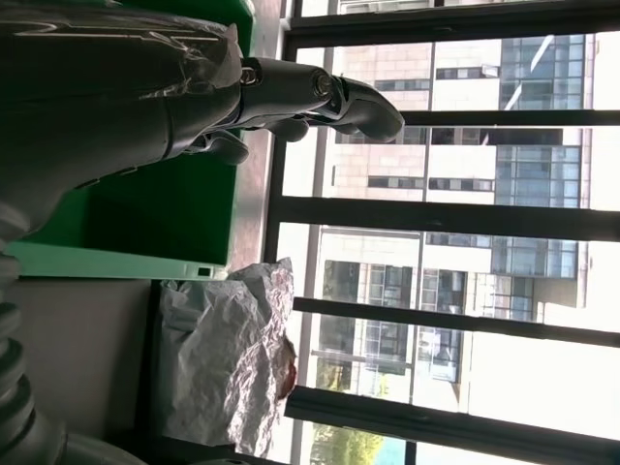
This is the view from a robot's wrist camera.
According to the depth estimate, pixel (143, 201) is 36 cm from the camera.
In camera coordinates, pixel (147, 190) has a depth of 36 cm.
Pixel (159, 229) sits 36 cm from the camera.
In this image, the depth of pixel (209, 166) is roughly 36 cm.
